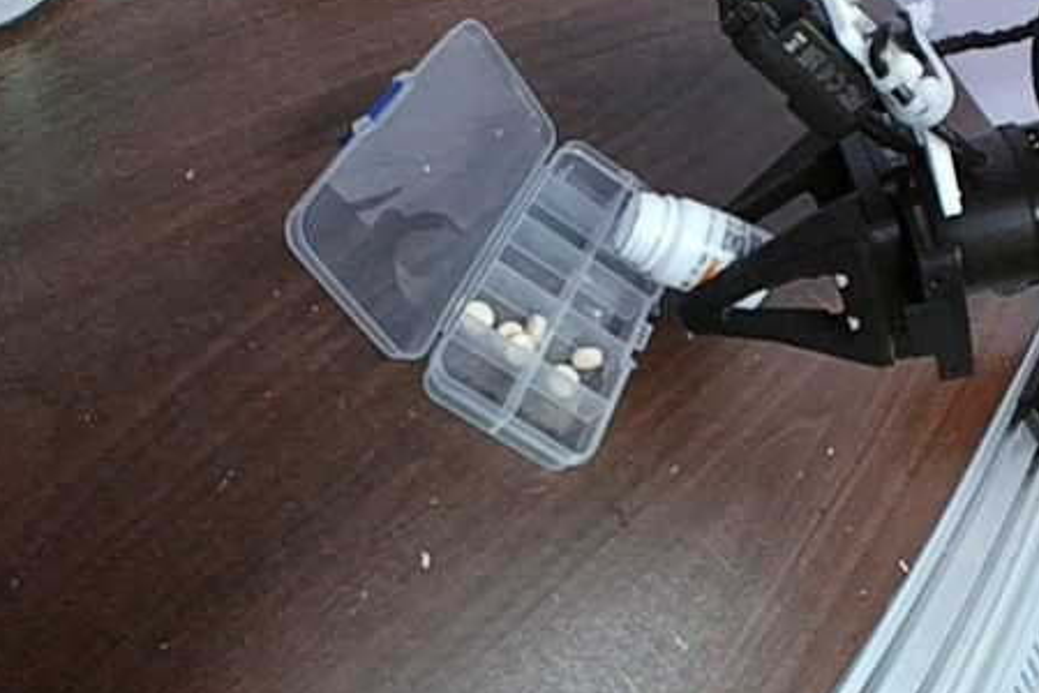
1. Claim one: the box at (446, 206) is bigger than the white bottle at (677, 241). Claim two: the white bottle at (677, 241) is bigger than the box at (446, 206). Which claim is true, claim one or claim two?
claim one
2. Would a computed width ratio of the box at (446, 206) over the white bottle at (677, 241) above one be a mistake?
no
